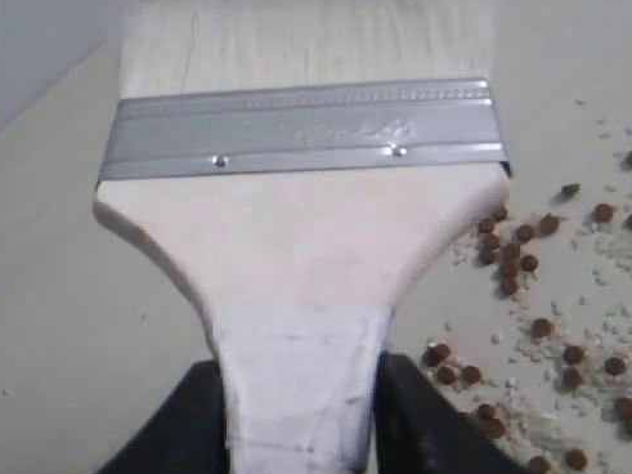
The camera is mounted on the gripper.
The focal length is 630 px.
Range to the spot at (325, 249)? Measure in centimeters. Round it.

11

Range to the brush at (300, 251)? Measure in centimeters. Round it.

11

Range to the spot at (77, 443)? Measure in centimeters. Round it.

35

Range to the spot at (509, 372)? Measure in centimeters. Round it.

28

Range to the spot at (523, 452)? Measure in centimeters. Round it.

27

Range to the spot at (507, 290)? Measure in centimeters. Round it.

29

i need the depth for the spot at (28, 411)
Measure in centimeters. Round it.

37

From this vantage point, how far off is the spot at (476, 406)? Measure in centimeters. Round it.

28

